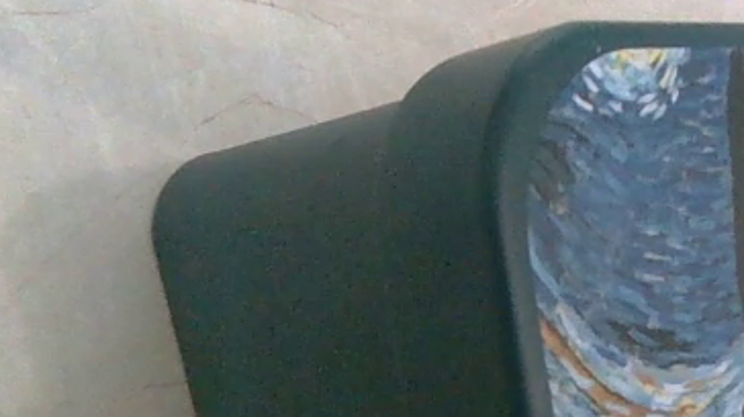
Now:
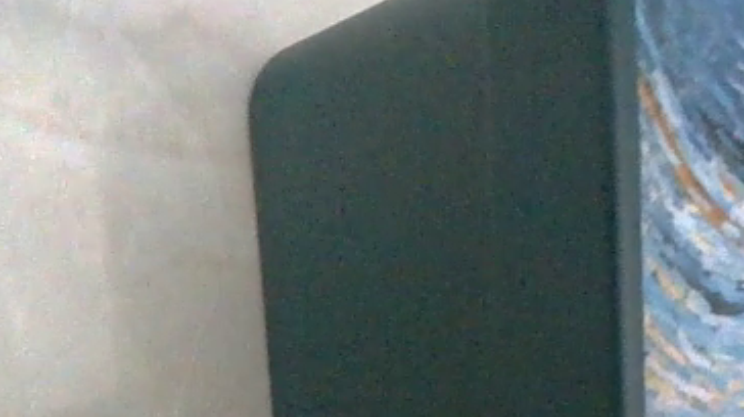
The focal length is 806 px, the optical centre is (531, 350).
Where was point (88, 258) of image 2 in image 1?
[164, 91]
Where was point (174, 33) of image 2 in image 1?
out of view
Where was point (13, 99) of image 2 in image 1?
out of view
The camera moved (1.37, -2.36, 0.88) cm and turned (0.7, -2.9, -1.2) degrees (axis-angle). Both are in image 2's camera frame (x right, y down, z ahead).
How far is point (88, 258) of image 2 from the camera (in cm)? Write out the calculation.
In image 1: (164, 91)
Lens distortion: small
Without the rotation = (164, 91) rotated by (-0.7, 2.9, 1.2) degrees = (219, 100)
Shift in y = 100 - 258 = -158 px
Pixels from centre = 100 - 350 = -250 px
Depth = (focal length · move down - pixels from centre · move ahead) / shift = (806 · (-2.36) - (-250) · 0.88) / (-158) = (-1902.16 - (-220)) / (-158) = -1682.16 / (-158) = 10.6 cm
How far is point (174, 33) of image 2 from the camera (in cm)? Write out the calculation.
In image 1: out of view, so can't triangulate
Depth ≈ 11.0 cm
